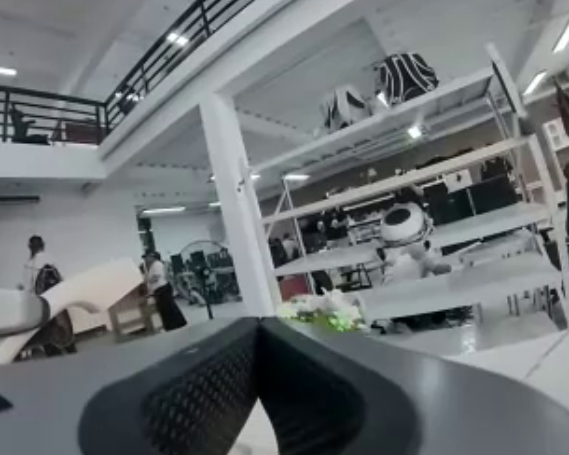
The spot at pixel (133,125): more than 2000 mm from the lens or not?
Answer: yes
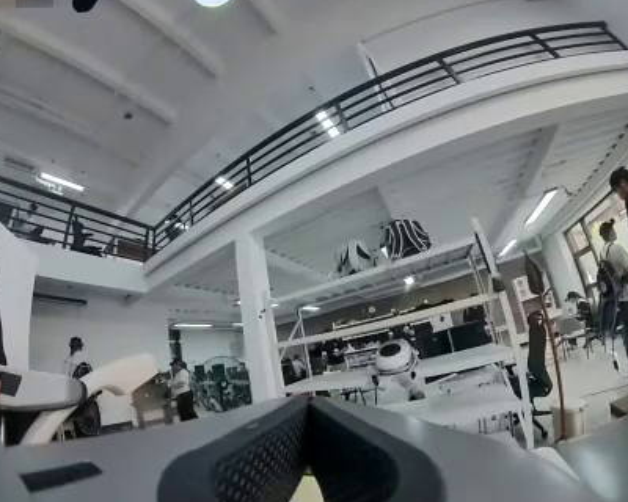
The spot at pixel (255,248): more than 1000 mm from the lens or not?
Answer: yes
